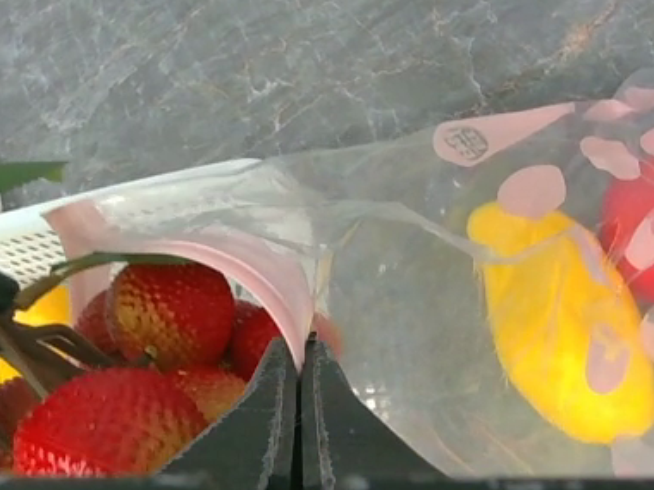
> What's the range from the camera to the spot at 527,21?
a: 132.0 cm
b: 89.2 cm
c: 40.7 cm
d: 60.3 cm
c
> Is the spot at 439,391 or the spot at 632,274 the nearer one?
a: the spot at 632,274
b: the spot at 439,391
a
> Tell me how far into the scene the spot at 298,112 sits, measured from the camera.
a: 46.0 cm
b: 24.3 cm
a
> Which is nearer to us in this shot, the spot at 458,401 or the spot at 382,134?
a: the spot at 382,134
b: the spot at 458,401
b
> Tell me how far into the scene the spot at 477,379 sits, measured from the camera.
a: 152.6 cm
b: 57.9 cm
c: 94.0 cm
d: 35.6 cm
d
